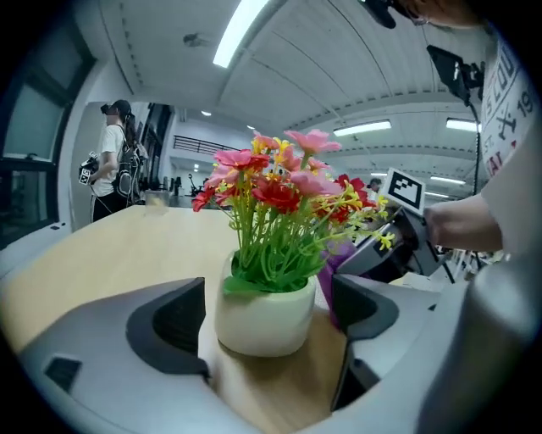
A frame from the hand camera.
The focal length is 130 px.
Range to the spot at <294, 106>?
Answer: 2.29 m
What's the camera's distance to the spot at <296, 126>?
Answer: 3.04 m
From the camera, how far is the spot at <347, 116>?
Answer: 2.00 m
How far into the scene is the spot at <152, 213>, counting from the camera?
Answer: 0.47 m
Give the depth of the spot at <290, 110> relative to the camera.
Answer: 2.46 m
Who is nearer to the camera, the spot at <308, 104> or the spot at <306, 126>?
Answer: the spot at <308, 104>
